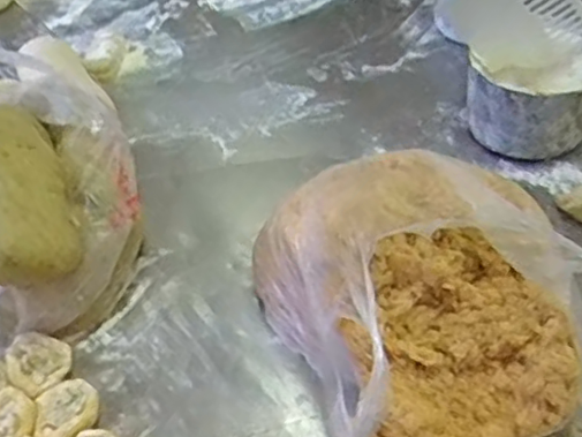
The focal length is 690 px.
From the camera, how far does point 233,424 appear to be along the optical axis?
529mm

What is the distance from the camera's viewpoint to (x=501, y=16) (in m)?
0.697

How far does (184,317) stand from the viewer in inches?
24.02

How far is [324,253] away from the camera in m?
0.510

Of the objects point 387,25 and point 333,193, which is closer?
point 333,193

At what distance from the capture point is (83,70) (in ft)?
2.788

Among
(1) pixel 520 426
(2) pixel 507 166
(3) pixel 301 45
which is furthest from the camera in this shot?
(3) pixel 301 45

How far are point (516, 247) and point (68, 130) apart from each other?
40.1cm

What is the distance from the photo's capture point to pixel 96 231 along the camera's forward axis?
58.3 cm

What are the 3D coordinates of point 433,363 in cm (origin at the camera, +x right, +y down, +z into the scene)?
(11.0, 11.2, 51.4)

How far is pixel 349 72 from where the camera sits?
0.860m

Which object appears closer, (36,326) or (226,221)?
(36,326)

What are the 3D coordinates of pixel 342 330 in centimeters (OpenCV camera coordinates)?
(3.9, 8.4, 51.2)

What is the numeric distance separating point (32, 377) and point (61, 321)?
0.164 feet

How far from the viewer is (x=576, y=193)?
636mm

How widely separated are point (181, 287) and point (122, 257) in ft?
0.214

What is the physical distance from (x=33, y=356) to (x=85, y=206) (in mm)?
127

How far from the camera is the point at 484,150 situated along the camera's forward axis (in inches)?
28.93

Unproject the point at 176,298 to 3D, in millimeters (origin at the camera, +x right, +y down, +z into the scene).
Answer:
(-102, 73, 627)

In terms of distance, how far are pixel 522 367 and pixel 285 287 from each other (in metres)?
0.198

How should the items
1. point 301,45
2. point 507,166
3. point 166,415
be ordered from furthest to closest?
point 301,45 > point 507,166 > point 166,415

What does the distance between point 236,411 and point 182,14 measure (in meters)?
0.624

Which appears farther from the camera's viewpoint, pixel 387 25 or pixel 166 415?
pixel 387 25
